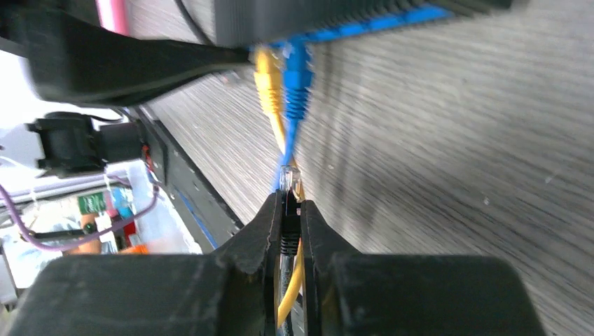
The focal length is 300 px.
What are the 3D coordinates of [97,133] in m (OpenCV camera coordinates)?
(-0.291, -0.052, 0.434)

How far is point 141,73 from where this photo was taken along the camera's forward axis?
112mm

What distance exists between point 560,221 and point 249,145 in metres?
0.18

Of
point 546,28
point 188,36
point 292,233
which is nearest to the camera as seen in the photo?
point 546,28

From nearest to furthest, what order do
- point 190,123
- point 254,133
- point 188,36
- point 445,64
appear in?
point 445,64, point 254,133, point 188,36, point 190,123

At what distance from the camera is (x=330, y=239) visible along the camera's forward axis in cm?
9.1

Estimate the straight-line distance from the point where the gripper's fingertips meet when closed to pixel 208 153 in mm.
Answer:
178

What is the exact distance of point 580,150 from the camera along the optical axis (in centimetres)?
8.0

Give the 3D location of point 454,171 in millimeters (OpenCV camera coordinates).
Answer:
(56, 1, 108)

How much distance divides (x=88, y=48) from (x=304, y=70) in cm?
7.7

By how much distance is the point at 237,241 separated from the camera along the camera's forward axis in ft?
0.29

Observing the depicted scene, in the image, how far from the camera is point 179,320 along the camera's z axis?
0.03 meters

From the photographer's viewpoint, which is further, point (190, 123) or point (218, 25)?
point (190, 123)

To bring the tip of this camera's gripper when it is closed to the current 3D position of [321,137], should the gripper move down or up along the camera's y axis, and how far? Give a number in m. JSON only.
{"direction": "up", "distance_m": 0.034}

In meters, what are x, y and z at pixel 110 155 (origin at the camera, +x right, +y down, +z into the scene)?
(-0.280, -0.020, 0.447)

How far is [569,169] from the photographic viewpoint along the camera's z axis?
3.26 inches

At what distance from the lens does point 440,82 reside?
10.6cm

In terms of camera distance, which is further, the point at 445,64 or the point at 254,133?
the point at 254,133

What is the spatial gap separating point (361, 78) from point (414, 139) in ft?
0.12

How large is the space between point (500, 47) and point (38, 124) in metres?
0.49

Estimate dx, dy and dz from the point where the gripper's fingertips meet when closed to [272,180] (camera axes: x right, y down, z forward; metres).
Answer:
(-0.015, -0.009, 0.063)

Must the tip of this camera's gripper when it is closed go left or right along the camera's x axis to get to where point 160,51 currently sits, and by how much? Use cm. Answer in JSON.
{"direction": "left", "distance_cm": 5.2}

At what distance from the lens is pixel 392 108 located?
0.12m

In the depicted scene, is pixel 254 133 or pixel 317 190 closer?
pixel 317 190

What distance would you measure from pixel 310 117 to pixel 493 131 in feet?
0.30

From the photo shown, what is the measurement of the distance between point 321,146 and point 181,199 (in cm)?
29.9

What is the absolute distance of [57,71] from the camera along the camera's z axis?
3.13 inches
